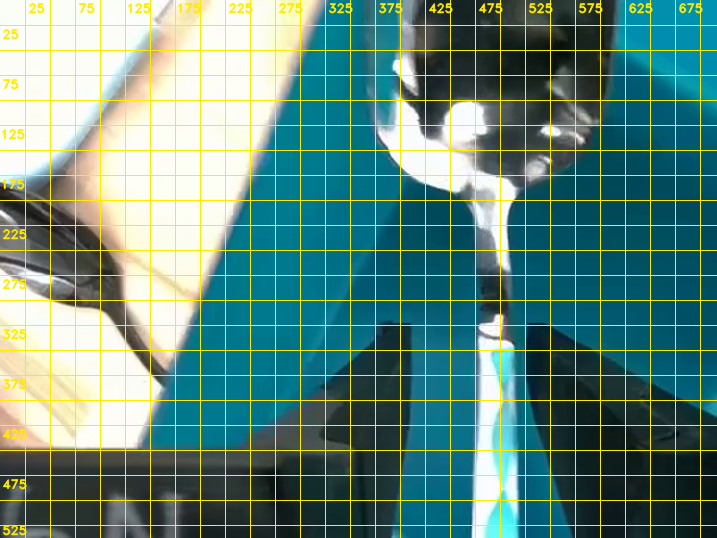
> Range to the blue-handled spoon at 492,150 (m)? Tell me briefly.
0.087 m, roughly.
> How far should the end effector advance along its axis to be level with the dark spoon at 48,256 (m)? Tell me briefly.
Still 0.047 m.
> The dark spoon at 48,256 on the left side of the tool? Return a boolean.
true
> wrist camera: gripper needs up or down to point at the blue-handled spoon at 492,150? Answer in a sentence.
Go up.
